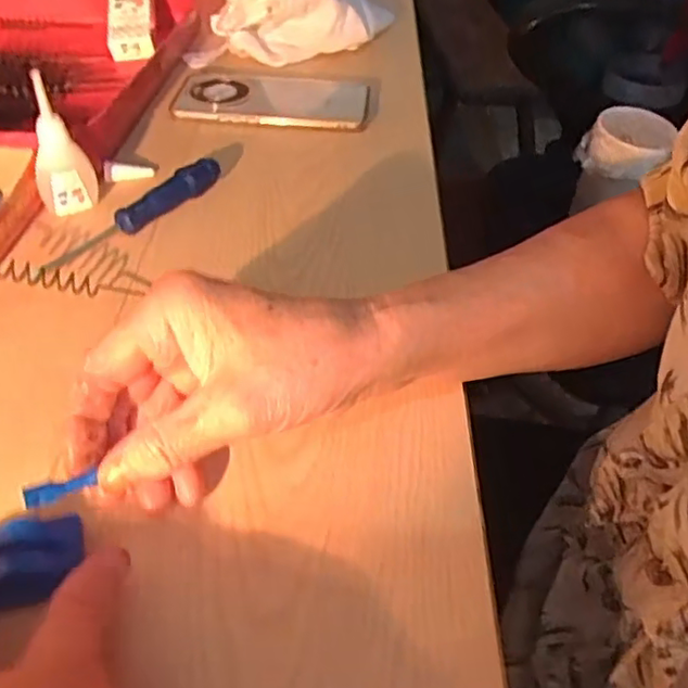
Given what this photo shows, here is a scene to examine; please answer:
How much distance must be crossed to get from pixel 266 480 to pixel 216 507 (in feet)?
0.08

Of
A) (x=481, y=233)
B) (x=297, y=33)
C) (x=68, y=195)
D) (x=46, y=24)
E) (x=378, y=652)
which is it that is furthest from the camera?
(x=481, y=233)

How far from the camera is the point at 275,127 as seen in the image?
555 mm

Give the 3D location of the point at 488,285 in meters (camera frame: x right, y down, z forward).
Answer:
(0.068, -0.027, 0.314)

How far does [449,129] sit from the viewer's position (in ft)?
4.52

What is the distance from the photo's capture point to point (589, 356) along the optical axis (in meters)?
0.37

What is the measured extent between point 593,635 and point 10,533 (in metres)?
0.28

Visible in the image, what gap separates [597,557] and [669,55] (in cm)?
174.6

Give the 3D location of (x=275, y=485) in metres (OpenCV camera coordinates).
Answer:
(-0.031, 0.065, 0.310)

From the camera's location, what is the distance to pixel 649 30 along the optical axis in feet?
5.48

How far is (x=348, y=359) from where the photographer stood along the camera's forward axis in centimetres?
27.3

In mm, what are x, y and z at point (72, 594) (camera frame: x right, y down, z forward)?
(-97, 89, 245)

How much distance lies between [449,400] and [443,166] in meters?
1.16

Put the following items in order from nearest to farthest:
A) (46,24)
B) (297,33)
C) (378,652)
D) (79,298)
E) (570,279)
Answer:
(378,652) < (570,279) < (79,298) < (297,33) < (46,24)

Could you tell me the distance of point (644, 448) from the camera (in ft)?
0.85

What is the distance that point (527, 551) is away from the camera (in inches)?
15.53

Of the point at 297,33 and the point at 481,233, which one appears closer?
the point at 297,33

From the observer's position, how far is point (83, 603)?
0.24 metres

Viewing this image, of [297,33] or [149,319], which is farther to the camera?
[297,33]

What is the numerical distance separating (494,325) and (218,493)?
0.15m

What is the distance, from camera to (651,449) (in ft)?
0.84

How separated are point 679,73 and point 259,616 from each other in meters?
1.90
